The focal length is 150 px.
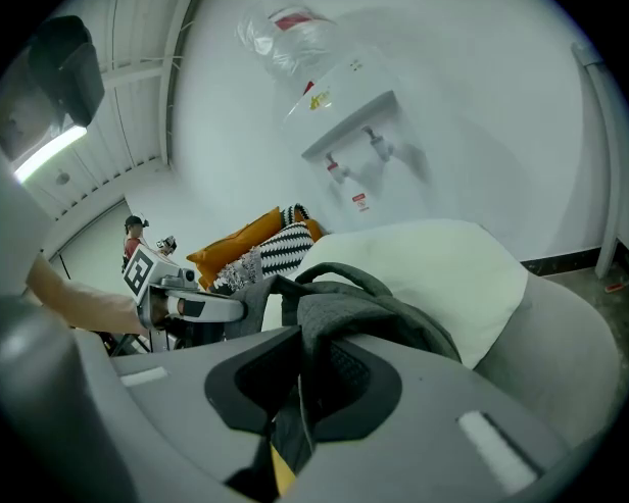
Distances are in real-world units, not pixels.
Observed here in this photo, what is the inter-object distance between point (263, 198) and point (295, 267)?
0.64 m

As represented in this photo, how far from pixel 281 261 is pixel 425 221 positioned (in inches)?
21.81

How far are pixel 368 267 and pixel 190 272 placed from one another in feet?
0.99

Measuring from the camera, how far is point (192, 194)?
2045mm

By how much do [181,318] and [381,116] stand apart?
44.3 cm

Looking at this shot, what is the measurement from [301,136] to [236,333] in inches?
16.17

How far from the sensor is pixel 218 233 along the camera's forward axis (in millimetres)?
2111

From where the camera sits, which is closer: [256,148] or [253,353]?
[253,353]

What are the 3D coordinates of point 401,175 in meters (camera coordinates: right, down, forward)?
(0.177, -0.153, 0.272)

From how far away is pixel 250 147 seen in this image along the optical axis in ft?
2.75

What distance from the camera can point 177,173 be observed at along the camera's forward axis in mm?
2092

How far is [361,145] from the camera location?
0.27 meters

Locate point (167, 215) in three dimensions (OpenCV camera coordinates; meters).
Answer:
(-2.530, -0.623, 2.018)

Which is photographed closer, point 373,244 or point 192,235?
point 373,244

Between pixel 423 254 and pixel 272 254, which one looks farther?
pixel 272 254

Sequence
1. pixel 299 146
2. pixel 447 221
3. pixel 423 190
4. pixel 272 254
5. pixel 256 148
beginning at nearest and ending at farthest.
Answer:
pixel 447 221, pixel 423 190, pixel 299 146, pixel 272 254, pixel 256 148

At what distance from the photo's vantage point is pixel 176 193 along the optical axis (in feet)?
6.91

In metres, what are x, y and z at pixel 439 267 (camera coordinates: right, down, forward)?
(0.169, 0.022, 0.176)

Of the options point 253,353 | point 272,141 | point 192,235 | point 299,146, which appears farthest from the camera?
point 192,235

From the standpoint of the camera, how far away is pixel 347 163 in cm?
31.3

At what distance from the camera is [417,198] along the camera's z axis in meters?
0.28

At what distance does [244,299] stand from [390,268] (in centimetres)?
22.0

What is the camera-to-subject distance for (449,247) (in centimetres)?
17.3
